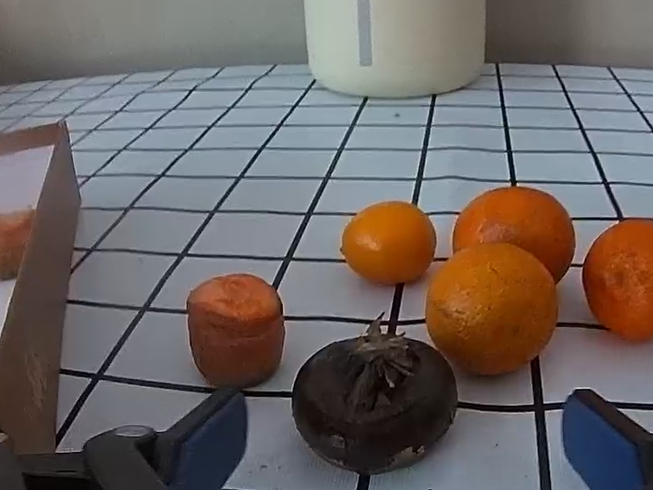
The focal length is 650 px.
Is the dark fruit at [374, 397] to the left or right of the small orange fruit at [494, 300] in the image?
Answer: Left
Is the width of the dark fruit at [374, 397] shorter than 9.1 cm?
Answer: Yes
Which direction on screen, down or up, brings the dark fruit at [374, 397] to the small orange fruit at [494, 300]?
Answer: Up
